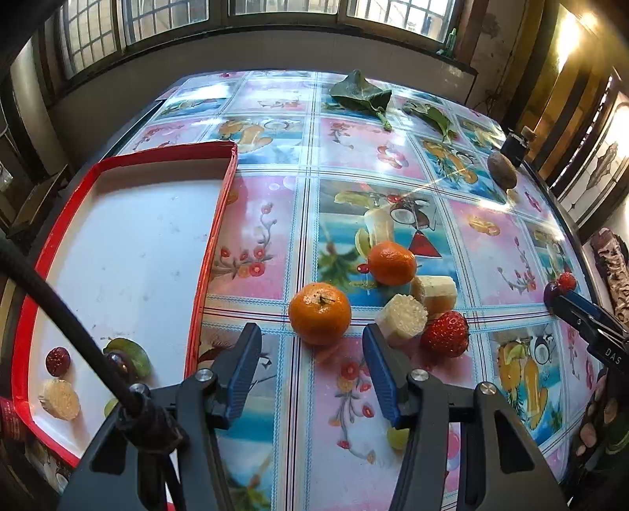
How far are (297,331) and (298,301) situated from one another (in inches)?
0.70

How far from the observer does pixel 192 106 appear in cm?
31.3

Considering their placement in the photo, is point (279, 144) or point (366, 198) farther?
point (279, 144)

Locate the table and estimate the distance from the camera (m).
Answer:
(393, 157), 0.258 m

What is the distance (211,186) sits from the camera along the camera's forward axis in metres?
0.205

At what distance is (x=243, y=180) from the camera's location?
0.215m

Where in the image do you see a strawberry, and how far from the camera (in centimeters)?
[445, 333], 13.0 centimeters

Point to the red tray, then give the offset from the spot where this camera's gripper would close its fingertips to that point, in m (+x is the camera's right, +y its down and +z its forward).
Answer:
(212, 235), offset (-0.063, -0.054, 0.014)

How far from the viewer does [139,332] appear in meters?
0.131

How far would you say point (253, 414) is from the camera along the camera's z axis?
119 mm

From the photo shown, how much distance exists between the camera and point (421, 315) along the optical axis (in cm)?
13.7

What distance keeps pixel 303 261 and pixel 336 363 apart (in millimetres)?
75

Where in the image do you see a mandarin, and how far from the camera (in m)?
(319,313), 0.126 m

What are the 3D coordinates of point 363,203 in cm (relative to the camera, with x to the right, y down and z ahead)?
(4.6, -5.7, 21.1)

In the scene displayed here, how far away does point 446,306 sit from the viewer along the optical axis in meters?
0.144

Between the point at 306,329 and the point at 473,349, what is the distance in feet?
0.430

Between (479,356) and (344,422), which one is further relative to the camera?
(479,356)

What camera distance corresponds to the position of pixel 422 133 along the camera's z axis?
31.2cm

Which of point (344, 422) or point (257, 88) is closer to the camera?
point (344, 422)

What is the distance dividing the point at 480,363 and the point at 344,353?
112mm

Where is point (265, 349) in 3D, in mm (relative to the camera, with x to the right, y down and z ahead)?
(-28, 51, 141)
